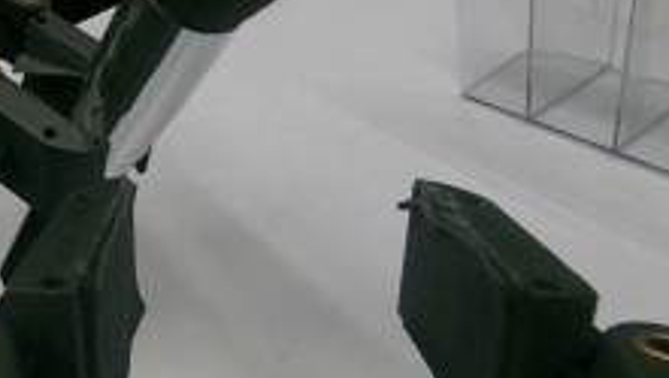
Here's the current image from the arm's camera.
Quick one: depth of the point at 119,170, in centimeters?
The point at 119,170 sits about 13.7 centimeters away.
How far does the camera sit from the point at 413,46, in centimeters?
It's roughly 39.7 centimeters from the lens.
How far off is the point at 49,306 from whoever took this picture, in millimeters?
Around 65 millimeters.
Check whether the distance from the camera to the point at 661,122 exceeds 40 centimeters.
No.
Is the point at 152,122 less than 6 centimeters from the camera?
No.
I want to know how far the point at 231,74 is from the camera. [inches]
About 16.0 inches from the camera.
